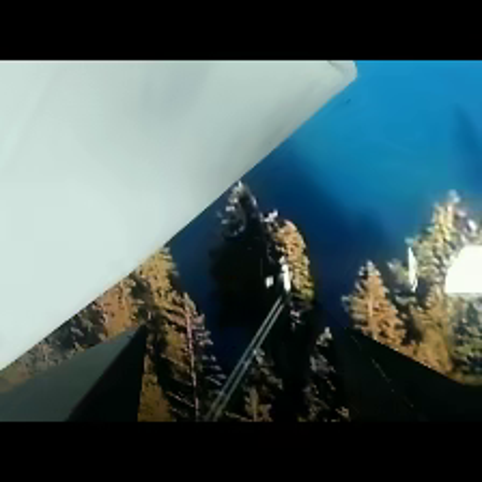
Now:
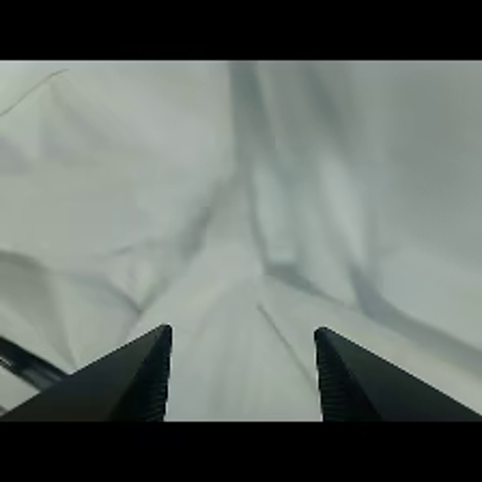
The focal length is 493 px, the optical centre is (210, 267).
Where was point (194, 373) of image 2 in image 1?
out of view
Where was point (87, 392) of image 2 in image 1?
on the gripper
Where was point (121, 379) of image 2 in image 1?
on the gripper
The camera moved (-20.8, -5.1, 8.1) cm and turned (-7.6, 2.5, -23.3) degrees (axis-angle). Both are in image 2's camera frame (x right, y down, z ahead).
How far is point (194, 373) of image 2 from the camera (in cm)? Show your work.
Same point in image 1: out of view, so can't triangulate
Depth by eye ≈ 30.4 cm
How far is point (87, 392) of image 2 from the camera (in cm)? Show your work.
Same point in image 1: it moves with the camera, so can't triangulate
Depth by eye ≈ 11.6 cm
